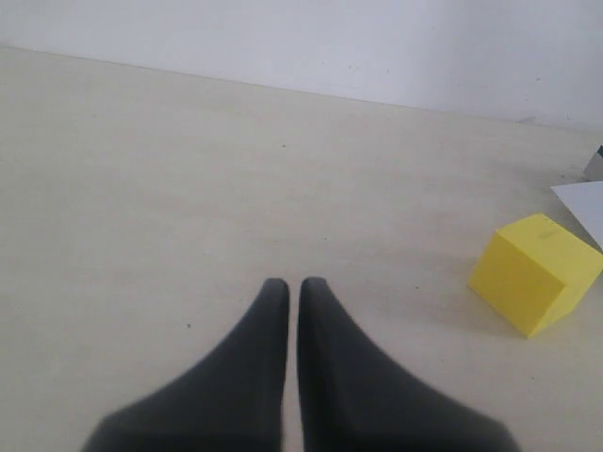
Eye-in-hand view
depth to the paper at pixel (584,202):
47.3 cm
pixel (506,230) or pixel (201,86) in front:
pixel (506,230)
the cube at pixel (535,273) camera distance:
33.1 cm
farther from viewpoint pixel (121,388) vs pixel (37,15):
pixel (37,15)
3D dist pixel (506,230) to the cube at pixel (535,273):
3.9 cm
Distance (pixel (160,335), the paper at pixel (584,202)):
42.3 cm
